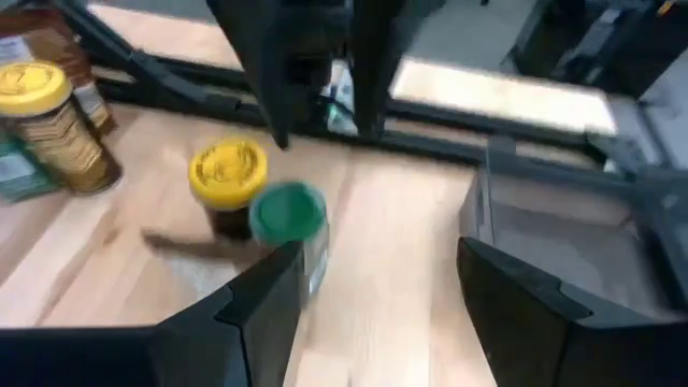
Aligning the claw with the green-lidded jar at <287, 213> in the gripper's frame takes 0.044 metres left and 0.022 metres down.
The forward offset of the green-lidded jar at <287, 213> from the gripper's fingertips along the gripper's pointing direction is 0.083 metres.
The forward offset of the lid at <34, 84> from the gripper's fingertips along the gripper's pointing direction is 0.154 metres.
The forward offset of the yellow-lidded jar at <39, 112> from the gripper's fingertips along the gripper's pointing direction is 0.147 metres.
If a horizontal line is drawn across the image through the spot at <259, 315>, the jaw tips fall above it.
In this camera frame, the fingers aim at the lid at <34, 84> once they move up.
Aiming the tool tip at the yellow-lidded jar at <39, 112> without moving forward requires 0.225 metres left and 0.025 metres up.
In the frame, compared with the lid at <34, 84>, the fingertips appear lower.
